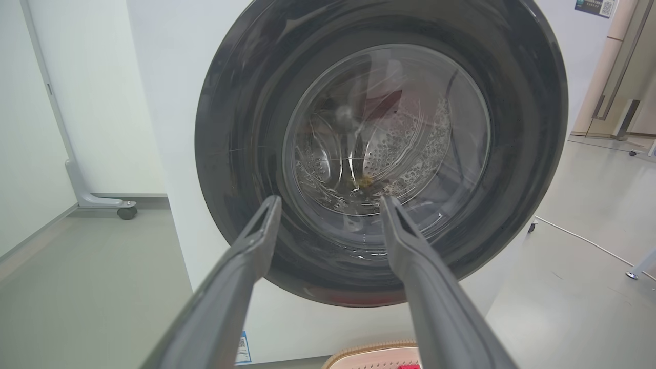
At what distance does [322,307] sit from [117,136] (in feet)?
3.44

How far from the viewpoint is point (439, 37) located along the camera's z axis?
27.1 centimetres

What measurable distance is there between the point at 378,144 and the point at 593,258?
1330 millimetres

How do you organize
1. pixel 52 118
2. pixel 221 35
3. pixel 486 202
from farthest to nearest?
1. pixel 52 118
2. pixel 486 202
3. pixel 221 35

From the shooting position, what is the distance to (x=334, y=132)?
0.35 m

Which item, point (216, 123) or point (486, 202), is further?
point (486, 202)

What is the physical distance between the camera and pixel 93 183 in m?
1.01

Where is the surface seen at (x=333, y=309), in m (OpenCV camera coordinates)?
(0.010, 0.217, 0.476)

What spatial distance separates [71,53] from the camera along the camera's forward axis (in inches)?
30.47

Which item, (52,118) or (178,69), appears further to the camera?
(52,118)

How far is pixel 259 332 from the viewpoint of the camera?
0.48 m

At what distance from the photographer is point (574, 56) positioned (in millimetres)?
306

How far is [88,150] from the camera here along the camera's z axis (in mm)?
951

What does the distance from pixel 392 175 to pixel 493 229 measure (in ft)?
0.63

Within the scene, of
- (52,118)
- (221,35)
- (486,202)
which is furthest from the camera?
(52,118)

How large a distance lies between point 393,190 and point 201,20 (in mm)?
349

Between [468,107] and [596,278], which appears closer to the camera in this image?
[468,107]

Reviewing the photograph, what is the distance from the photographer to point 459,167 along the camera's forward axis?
400 mm

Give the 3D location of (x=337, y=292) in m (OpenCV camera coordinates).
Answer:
(0.015, 0.159, 0.414)

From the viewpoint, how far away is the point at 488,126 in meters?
0.35

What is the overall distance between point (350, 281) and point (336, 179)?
0.557ft

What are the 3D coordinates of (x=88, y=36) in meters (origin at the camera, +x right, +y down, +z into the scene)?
(-0.782, -0.524, 0.757)

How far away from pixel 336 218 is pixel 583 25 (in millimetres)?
421
